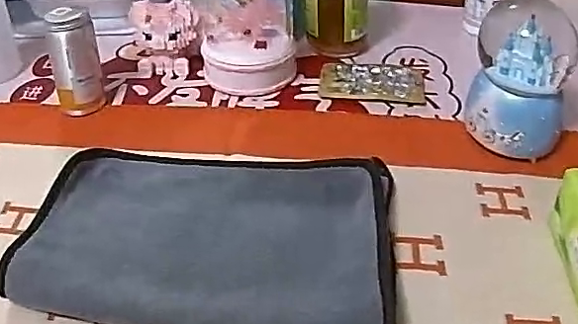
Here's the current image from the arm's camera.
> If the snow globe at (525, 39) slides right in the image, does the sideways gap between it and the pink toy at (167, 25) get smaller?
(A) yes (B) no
B
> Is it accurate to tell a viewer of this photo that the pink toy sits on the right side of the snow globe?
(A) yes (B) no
B
